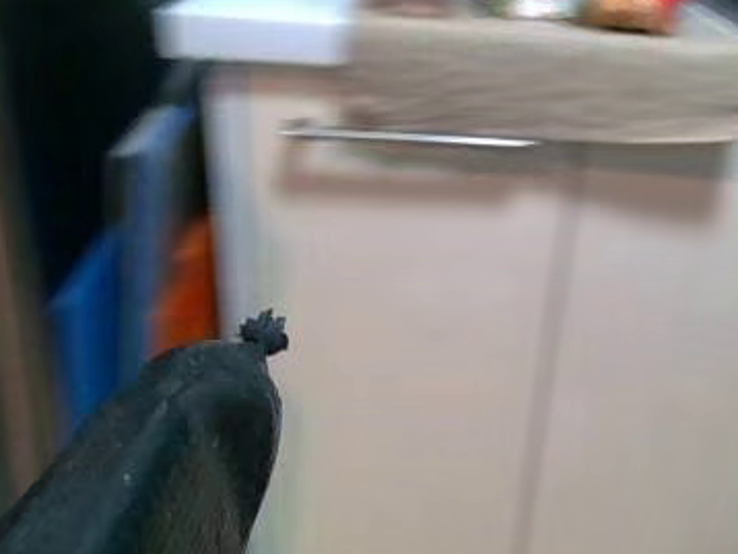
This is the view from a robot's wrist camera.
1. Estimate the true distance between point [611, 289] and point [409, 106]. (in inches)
~10.0 in
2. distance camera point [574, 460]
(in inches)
About 33.3 in.
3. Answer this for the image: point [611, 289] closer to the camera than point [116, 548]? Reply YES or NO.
NO
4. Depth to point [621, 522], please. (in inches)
The camera is 34.8 in from point [621, 522].
